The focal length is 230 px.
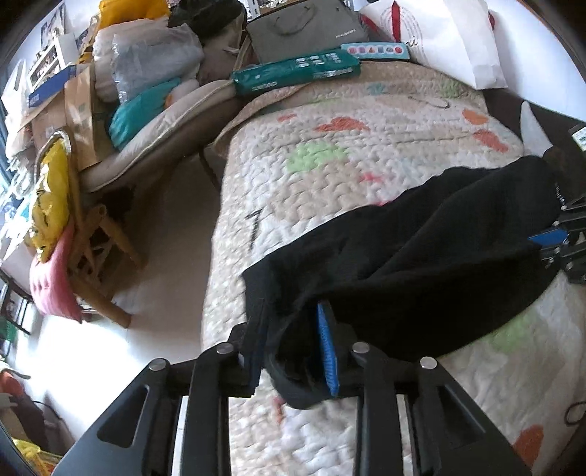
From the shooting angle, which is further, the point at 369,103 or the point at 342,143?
the point at 369,103

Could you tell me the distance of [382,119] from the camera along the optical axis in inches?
14.43

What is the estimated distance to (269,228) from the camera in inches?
9.95

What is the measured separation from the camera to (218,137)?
18.38 inches

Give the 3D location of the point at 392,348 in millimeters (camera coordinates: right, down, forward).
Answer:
(67, 68, 127)

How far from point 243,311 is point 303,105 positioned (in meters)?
0.488

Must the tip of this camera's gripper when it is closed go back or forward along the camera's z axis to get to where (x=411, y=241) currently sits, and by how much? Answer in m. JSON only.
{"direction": "forward", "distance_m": 0.020}

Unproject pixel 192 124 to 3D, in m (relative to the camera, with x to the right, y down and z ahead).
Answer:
(-0.234, -0.287, 0.443)

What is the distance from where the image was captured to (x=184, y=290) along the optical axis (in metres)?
0.645

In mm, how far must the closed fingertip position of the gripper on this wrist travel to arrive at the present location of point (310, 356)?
33

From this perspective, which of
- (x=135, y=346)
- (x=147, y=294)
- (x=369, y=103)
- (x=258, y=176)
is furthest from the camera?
(x=147, y=294)

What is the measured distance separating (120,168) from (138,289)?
445 millimetres

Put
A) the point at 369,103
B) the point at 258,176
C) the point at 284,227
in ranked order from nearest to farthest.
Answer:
1. the point at 284,227
2. the point at 258,176
3. the point at 369,103

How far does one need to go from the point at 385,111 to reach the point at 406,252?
1.291 feet

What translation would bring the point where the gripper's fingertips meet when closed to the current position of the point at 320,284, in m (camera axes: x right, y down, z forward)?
(0.024, -0.002, 0.053)

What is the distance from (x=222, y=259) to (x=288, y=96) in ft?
1.480

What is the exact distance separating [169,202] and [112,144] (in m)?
0.506

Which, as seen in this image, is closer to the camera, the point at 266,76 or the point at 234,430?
the point at 234,430

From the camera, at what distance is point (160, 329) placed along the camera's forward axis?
0.573 m

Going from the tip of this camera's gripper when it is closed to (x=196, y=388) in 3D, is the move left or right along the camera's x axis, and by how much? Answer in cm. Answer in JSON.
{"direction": "left", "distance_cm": 2.8}

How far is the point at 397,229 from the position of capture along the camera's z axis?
19.1 centimetres

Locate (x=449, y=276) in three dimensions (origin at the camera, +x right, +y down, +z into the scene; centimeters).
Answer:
(10.0, 2.0, 11.6)

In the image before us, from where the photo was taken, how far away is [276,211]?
0.869 ft

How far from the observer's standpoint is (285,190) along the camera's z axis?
0.280 metres

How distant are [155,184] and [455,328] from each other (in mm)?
1409

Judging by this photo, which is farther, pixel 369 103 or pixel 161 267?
pixel 161 267

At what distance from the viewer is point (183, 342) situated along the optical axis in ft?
1.764
